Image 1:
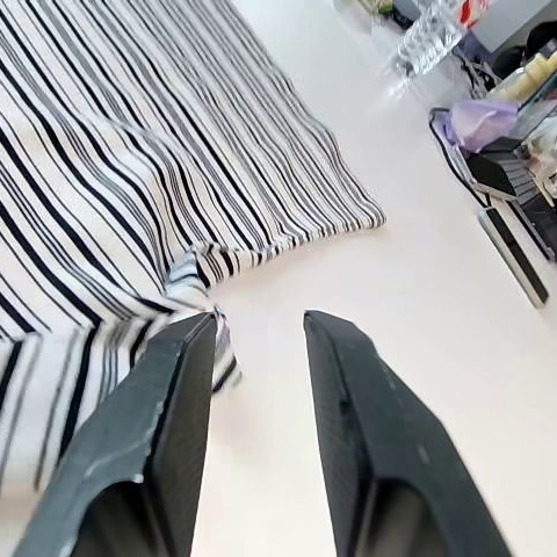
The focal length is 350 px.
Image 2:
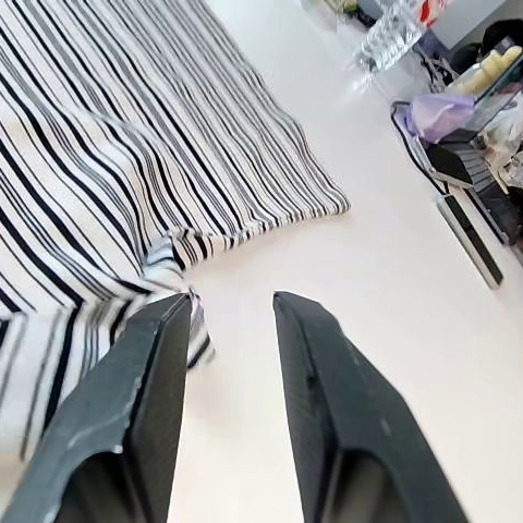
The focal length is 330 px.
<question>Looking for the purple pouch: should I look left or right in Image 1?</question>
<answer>Right</answer>
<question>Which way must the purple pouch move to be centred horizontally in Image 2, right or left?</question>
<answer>Left</answer>
